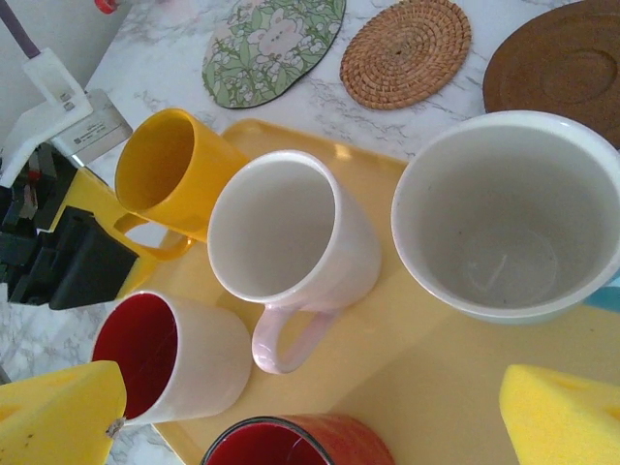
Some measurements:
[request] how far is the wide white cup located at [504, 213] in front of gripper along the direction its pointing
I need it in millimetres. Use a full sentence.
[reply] Projected onto the approach axis, the distance from the fingertips to the wide white cup located at [504, 213] comes to 136 millimetres.
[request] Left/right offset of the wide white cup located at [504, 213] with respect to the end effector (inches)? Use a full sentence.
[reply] The lateral offset of the wide white cup located at [504, 213] from the gripper fingertips is 4.3 inches right.
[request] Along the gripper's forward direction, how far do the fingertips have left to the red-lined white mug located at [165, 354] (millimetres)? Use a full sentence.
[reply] Depth-wise, along the approach, the red-lined white mug located at [165, 354] lies in front of the fingers by 169 millimetres.
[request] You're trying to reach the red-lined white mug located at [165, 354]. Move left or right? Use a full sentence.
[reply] From the hand's current position, the red-lined white mug located at [165, 354] is to the left.
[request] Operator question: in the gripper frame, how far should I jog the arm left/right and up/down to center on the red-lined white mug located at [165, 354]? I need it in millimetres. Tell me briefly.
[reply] Shift 120 millimetres left and 144 millimetres down.
